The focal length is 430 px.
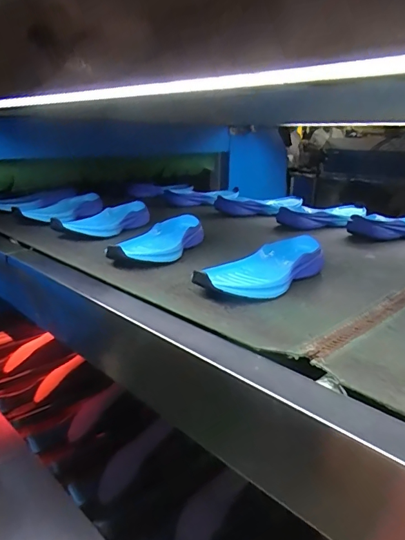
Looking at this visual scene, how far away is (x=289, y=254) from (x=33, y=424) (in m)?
0.81

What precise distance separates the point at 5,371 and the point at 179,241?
0.84 m

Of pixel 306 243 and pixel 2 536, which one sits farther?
pixel 2 536

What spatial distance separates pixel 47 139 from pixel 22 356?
0.70 meters

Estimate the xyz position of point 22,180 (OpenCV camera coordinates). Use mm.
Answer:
(-410, -205, 982)

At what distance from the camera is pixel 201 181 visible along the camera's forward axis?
1364 mm

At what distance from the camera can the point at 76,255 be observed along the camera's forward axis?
2.330ft

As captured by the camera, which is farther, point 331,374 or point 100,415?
point 100,415

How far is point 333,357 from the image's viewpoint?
15.58 inches

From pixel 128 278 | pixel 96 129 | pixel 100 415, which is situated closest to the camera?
pixel 128 278

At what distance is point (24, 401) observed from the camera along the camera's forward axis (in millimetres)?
1138

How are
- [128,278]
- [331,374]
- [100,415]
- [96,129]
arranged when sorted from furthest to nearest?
[100,415], [96,129], [128,278], [331,374]

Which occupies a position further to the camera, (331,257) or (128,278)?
(331,257)

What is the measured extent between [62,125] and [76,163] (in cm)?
16.6

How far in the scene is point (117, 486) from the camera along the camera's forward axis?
0.83 metres

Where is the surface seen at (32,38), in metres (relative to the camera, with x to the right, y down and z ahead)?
(-0.103, -0.140, 0.260)

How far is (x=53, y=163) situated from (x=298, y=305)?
698 millimetres

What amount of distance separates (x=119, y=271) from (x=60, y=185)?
1.765 ft

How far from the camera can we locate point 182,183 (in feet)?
4.36

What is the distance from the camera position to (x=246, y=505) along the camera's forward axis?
72.8 cm

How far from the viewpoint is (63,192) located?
112.4 cm

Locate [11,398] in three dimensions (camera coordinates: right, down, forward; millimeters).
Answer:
(-508, 343, 1147)

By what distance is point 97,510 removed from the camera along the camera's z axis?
0.81 metres
